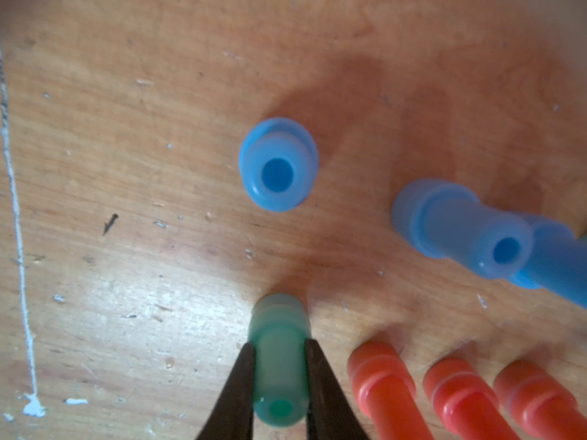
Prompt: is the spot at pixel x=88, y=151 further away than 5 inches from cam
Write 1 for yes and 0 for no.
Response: 0

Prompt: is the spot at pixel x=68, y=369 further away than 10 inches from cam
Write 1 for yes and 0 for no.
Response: 0

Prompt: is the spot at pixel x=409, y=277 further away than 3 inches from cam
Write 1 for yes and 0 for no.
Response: 1

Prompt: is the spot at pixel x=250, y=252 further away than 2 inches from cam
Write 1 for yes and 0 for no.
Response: 1

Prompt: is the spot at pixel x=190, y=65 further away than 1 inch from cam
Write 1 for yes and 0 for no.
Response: 1

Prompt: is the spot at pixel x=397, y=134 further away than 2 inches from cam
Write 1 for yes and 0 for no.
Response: 1

